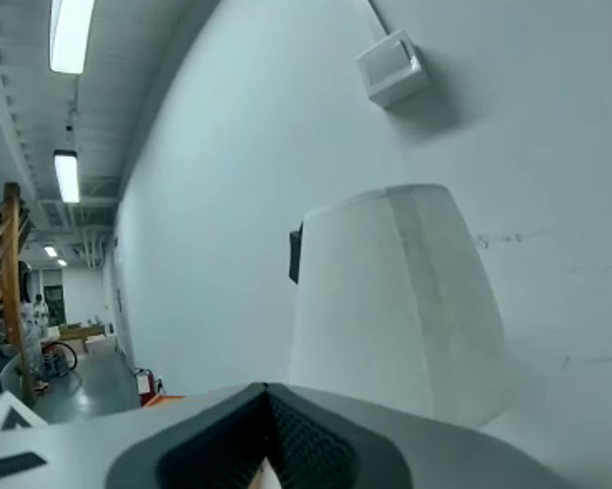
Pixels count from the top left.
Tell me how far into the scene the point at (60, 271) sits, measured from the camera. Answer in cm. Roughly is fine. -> 288 centimetres.
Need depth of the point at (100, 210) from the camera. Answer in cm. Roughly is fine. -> That's 255 centimetres.
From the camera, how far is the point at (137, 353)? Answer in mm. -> Looks like 1951 millimetres.
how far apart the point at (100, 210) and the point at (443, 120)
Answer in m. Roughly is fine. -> Estimated: 3.57 metres.
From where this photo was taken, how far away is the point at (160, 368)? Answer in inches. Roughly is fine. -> It's roughly 54 inches from the lens.
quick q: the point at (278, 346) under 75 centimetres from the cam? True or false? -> True
